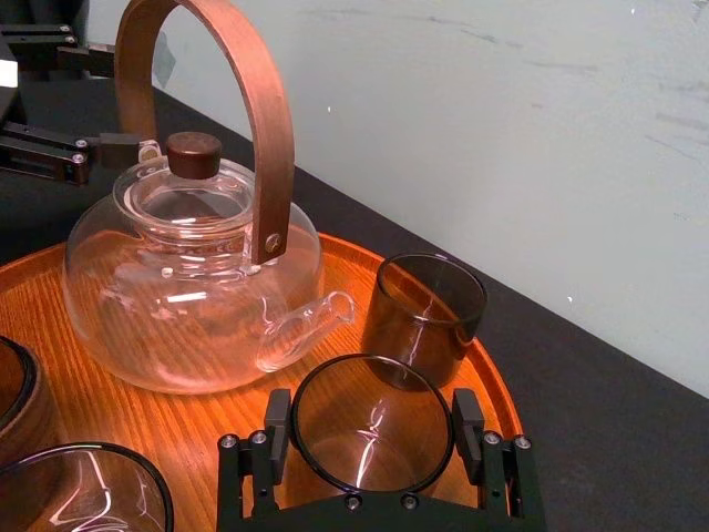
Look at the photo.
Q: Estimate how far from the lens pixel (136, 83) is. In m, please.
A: 0.234 meters.
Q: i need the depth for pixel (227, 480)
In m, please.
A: 0.140 meters.
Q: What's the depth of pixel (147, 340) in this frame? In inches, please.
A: 8.2 inches.
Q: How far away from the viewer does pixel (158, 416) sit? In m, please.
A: 0.225 meters.
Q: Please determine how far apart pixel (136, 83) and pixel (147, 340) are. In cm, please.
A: 13.8 centimeters.
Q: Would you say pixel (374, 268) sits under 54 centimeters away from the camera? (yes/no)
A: Yes.
